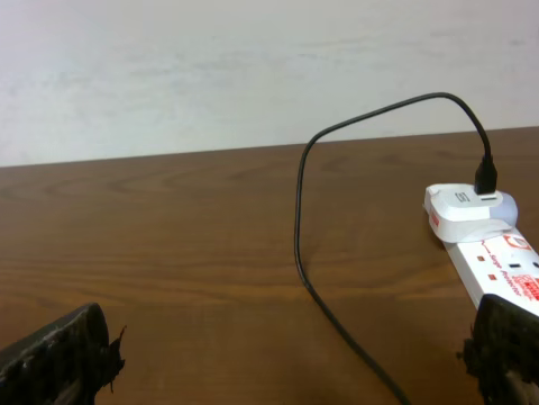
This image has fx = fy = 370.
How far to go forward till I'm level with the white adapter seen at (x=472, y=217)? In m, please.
About 0.210 meters.

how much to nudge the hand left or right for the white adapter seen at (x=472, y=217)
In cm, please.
Something like 16.3 centimeters right.

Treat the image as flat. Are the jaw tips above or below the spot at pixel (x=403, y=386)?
In the image, the jaw tips are above the spot at pixel (x=403, y=386).

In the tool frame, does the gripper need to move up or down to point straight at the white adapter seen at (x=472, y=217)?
It's down.

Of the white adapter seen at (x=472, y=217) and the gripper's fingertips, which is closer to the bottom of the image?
The gripper's fingertips are nearer the bottom of the image than the white adapter seen at (x=472, y=217).

